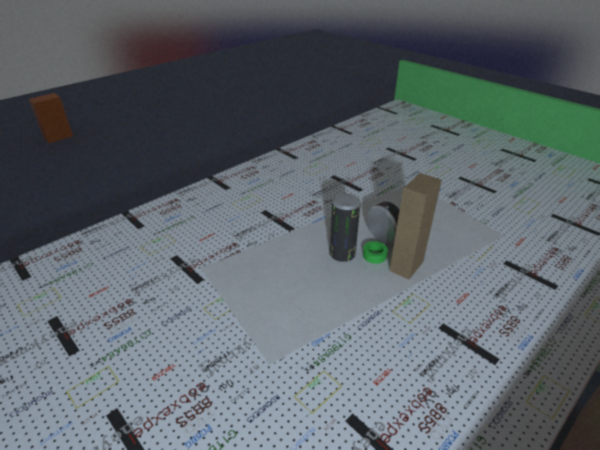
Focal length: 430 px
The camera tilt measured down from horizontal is 37°.
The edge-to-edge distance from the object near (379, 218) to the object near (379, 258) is 1.4 cm.
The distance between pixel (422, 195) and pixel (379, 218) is 18.0 cm.
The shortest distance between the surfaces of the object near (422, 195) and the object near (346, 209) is 7.4 cm.
